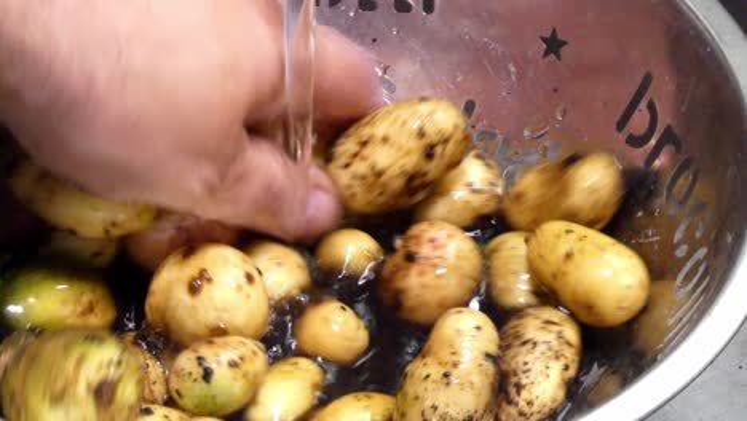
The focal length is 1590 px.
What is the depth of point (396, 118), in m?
0.605
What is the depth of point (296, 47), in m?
0.603
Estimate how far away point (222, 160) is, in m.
0.550
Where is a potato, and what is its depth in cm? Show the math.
Position in the image: (75, 204)
Edges: (8, 180), (144, 228)
Apparent span = sqrt((144 - 8)**2 + (228 - 180)**2) = 144 px
True span ~ 5.2 cm
Distance from the camera = focal length * true span / apparent span = 1590 * 5.2 / 144 = 57.4 cm
